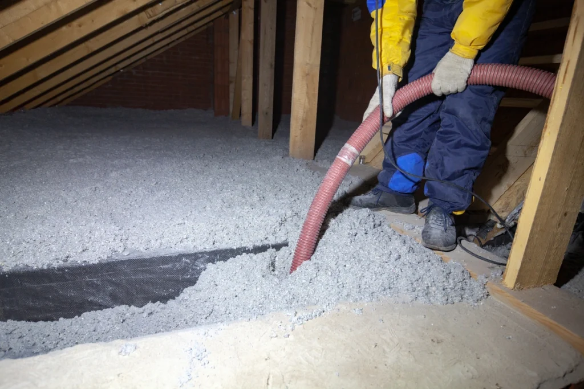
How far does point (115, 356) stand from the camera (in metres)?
0.73

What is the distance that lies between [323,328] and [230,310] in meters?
0.27

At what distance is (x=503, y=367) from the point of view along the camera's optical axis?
0.76 metres

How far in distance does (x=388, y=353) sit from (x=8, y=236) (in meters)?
1.32

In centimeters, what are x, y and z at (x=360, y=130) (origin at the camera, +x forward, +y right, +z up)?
(113, 23, 22)

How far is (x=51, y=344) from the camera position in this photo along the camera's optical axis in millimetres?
919

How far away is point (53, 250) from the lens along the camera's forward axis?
1.11 metres

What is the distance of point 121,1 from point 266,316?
2.40 metres

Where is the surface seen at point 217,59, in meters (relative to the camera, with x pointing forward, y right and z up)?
(5.45, -1.25, 2.24)

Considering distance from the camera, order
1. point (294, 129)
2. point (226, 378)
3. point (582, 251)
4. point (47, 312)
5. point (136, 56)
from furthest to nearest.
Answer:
point (136, 56) > point (294, 129) > point (582, 251) > point (47, 312) > point (226, 378)

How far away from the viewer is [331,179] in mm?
1089

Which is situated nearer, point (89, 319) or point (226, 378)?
point (226, 378)

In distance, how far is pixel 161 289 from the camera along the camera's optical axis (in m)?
1.16

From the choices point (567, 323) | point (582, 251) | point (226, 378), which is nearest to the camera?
point (226, 378)

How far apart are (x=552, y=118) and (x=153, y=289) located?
4.35 ft

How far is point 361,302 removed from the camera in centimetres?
95

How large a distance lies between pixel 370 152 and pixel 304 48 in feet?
2.75

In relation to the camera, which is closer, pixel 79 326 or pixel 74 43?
pixel 79 326

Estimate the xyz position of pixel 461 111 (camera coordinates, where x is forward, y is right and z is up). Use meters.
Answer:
(1.20, 0.62, 0.30)

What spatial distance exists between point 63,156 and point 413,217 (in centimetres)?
217

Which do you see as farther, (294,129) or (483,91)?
(294,129)

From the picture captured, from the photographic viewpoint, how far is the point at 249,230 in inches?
50.9

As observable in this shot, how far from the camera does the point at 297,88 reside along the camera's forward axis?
2266mm
